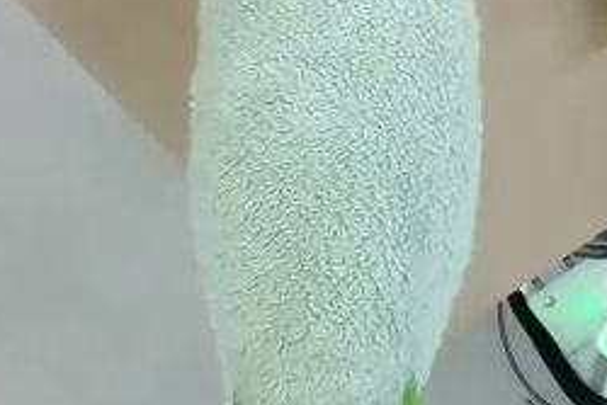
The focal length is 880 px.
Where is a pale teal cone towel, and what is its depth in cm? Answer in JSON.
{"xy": [338, 103], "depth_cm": 14.2}
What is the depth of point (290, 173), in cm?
14.0
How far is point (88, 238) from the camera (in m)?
1.532
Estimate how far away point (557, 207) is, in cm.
48.9
